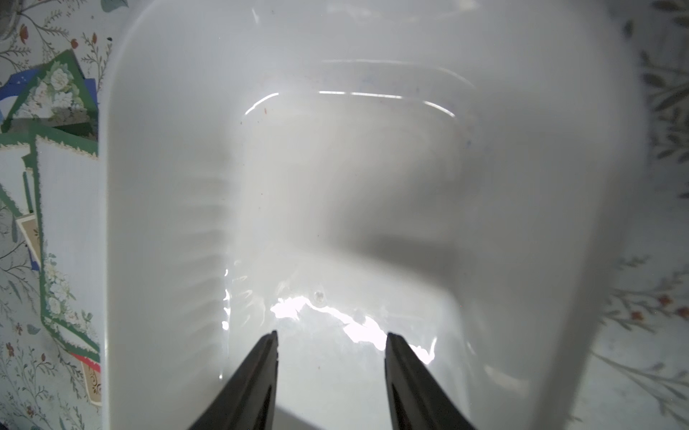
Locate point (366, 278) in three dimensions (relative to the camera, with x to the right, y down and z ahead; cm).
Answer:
(1.7, 3.4, 13.0)

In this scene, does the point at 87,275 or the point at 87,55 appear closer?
the point at 87,55

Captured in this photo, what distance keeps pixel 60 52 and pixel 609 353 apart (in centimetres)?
41.0

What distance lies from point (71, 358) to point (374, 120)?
0.374 m

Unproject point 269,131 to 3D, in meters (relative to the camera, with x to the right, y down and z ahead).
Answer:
(-0.037, -0.042, 0.138)

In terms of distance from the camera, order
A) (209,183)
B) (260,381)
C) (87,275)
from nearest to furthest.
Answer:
(260,381), (209,183), (87,275)

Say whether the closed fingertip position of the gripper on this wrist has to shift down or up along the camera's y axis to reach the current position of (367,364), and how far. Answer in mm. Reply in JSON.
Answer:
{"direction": "down", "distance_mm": 30}

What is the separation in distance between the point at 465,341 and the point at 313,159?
0.383ft

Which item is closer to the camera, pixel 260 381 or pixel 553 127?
pixel 260 381

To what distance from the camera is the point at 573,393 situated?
10.7 cm

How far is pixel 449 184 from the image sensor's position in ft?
0.372

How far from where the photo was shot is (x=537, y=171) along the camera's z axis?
10.1 centimetres

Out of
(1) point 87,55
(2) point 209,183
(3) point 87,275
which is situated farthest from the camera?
(3) point 87,275

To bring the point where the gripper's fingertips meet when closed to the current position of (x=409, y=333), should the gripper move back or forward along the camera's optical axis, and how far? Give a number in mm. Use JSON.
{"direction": "forward", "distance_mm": 33}

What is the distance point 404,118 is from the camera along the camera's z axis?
0.380ft

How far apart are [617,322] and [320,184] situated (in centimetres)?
14.0

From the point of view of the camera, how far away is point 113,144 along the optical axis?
0.117 meters

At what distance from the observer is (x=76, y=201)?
212mm

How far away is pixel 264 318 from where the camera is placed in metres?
0.155

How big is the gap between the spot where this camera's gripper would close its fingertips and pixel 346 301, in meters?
0.040

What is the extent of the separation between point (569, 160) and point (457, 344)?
91 millimetres

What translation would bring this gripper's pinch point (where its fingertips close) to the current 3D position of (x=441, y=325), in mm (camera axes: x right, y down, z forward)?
(54, 4, 28)

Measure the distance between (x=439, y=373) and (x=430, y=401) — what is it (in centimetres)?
7.5

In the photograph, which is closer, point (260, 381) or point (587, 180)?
point (260, 381)

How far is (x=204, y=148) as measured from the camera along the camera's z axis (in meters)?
0.151

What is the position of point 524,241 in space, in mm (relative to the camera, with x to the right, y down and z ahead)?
(84, 13, 106)

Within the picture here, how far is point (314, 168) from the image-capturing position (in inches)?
5.21
